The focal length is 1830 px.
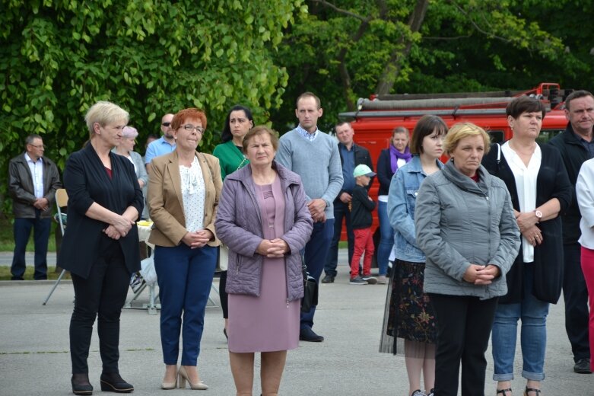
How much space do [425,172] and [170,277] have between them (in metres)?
2.09

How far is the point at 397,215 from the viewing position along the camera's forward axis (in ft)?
40.4

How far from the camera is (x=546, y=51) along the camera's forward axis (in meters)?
48.5

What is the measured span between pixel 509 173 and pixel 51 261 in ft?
81.3

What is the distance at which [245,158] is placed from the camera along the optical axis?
15.5 meters

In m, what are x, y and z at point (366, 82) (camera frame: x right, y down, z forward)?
(1.93, -3.17, 50.23)

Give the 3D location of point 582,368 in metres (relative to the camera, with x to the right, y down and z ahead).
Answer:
(2.24, 1.34, 14.33)

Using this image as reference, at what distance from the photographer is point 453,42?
54.4 m

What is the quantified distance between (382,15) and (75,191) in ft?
113

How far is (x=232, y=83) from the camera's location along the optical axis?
28003 mm

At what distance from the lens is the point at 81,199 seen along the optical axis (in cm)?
1278

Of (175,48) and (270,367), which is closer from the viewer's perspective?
(270,367)

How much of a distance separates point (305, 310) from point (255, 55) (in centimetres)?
1636

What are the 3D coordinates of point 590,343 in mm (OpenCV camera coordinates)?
(2033, 1009, 12640)

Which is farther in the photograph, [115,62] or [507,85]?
[507,85]

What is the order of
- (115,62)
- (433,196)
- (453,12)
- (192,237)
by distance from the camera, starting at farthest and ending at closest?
1. (453,12)
2. (115,62)
3. (192,237)
4. (433,196)

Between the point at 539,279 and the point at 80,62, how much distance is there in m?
15.3

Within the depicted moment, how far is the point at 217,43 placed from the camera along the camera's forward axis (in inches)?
1077

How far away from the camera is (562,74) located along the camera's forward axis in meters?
52.6

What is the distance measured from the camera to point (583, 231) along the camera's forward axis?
42.3 ft

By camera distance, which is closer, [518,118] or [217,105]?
[518,118]

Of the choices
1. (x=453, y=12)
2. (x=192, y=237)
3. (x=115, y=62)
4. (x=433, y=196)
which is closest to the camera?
(x=433, y=196)

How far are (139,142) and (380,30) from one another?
19.1 m
